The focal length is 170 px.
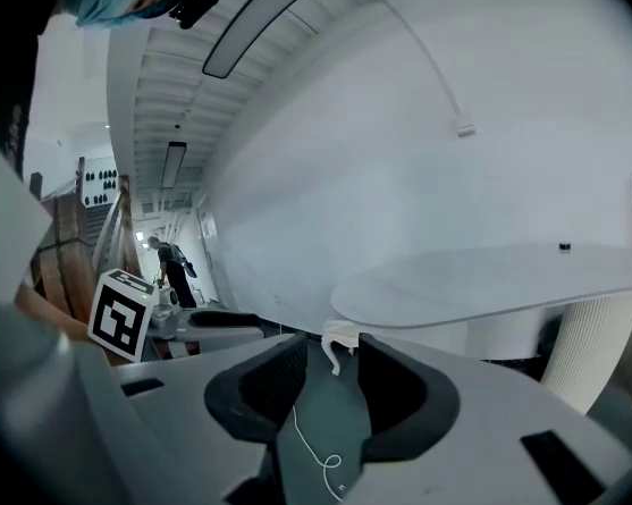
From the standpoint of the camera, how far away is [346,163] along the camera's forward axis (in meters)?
0.951

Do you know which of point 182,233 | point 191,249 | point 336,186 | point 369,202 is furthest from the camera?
point 182,233

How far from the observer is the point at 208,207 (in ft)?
8.481

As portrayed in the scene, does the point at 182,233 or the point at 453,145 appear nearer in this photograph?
the point at 453,145

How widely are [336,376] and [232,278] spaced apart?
6.721 ft

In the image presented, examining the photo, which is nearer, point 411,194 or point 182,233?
point 411,194

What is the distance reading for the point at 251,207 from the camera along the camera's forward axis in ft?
5.579

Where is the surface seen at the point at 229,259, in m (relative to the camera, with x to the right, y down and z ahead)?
(-1.245, 0.101, 2.352)

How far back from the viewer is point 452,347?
38.9 cm

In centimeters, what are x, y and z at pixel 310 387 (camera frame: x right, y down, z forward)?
(-5.3, 92.0, 99.8)

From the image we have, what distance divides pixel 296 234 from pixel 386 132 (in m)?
0.942

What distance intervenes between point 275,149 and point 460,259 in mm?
1502

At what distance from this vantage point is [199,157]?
224.1 centimetres

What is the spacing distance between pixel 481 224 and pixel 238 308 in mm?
3036

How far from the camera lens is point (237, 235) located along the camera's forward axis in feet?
6.668

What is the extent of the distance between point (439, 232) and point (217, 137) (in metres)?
2.793

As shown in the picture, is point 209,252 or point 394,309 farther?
point 209,252

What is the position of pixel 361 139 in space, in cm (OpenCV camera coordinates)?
(25.4, -65.7, 85.3)

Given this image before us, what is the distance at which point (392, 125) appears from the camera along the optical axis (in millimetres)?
727

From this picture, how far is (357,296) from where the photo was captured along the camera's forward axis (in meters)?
0.541

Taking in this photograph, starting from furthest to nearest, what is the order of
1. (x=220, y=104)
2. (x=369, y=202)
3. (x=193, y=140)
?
(x=193, y=140), (x=220, y=104), (x=369, y=202)

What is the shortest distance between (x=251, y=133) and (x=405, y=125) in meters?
1.486

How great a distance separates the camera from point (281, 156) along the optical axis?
1275 millimetres
